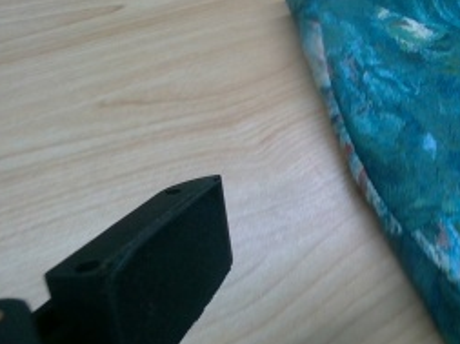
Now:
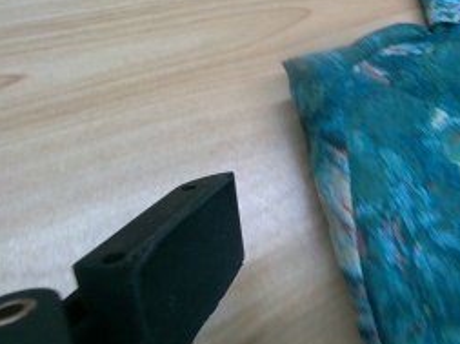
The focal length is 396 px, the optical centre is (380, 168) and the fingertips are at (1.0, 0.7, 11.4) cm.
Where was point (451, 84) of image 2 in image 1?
out of view
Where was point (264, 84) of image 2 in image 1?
[270, 7]
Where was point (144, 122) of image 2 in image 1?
[197, 28]
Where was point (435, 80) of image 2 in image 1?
out of view
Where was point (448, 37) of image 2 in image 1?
out of view
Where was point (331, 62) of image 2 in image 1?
out of view
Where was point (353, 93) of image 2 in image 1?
out of view
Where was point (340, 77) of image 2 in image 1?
out of view
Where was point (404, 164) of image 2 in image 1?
[357, 30]
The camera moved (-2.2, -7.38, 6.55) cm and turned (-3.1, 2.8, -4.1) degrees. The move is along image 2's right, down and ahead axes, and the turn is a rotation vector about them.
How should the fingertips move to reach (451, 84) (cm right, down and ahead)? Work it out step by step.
Same point in image 1: out of view, so can't triangulate
Depth by eye ≈ 14.6 cm
Right of the camera = (x − centre x) × depth ÷ focal length = (451 − 380) × 14.6 ÷ 396 = 2.6 cm
Down from the camera = (y − centre y) × depth ÷ focal length = (84 − 168) × 14.6 ÷ 396 = -3.1 cm
Offset = (right, down, depth) − fingertips = (2.6, -3.1, 14.6) − (1.0, 0.7, 11.4) = (1.6, -3.8, 3.2) cm
Between the fingers? no
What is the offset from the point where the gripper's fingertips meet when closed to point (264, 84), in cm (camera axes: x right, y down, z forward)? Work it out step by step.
Same point in image 1: (270, 7)
Lens distortion: small
Without the rotation = (270, 7) rotated by (3.1, -2.8, 4.1) degrees = (259, -30)
Parallax in y = -30 − 84 = -114 px
Pixels from centre = -30 − 168 = -198 px
Depth = (focal length × move down − pixels from centre × move ahead) ÷ parallax = (396 × (-7.38) − (-198) × 6.55) ÷ (-114) = (-2922.48 − (-1296.9)) ÷ (-114) = -1625.58 ÷ (-114) = 14.3 cm
Right of the camera = (x − centre x) × depth ÷ focal length = (264 − 380) × 14.3 ÷ 396 = -4.2 cm
Down from the camera = (y − centre y) × depth ÷ focal length = (84 − 168) × 14.3 ÷ 396 = -3.0 cm
Offset = (right, down, depth) − fingertips = (-4.2, -3.0, 14.3) − (1.0, 0.7, 11.4) = (-5.2, -3.7, 2.9) cm
Between the fingers? no
